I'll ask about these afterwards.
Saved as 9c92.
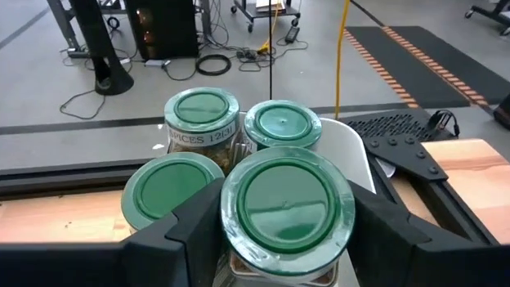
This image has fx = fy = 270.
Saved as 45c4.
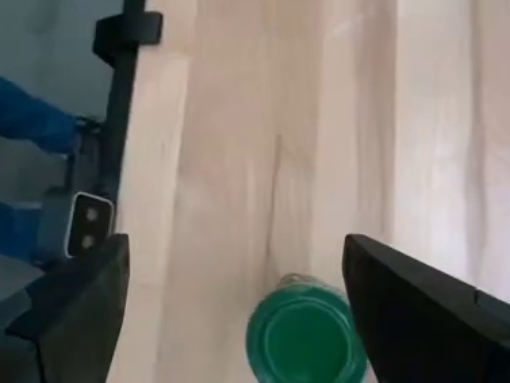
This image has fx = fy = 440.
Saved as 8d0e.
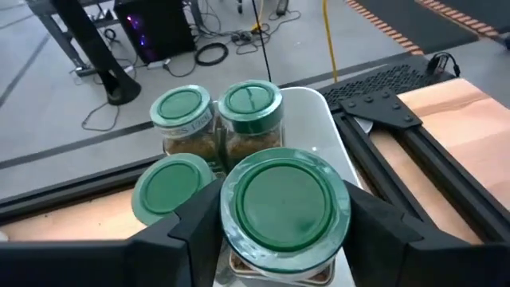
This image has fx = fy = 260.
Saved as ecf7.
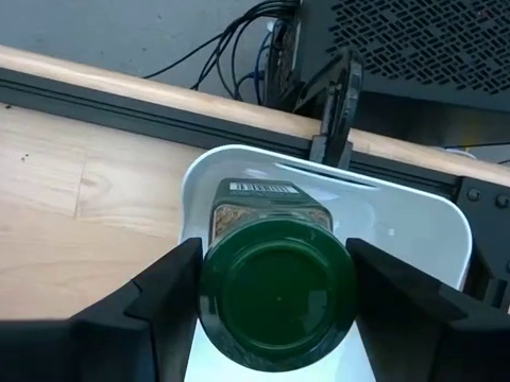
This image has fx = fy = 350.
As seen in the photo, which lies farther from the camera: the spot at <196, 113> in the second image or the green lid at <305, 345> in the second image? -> The spot at <196, 113> in the second image
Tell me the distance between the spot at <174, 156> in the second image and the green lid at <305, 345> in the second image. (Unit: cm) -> ~17.8 cm
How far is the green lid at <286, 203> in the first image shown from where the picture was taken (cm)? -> ~8.6 cm
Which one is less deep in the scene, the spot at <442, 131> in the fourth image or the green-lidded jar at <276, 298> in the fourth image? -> The green-lidded jar at <276, 298> in the fourth image
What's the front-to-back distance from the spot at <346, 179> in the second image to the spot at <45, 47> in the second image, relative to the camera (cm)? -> ~111.8 cm
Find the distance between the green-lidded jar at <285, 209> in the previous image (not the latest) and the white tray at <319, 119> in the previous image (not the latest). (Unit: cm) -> ~15.7 cm
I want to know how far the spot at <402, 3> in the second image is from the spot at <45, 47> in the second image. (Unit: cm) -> ~141.8 cm
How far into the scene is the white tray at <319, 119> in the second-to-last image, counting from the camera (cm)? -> ~23.0 cm
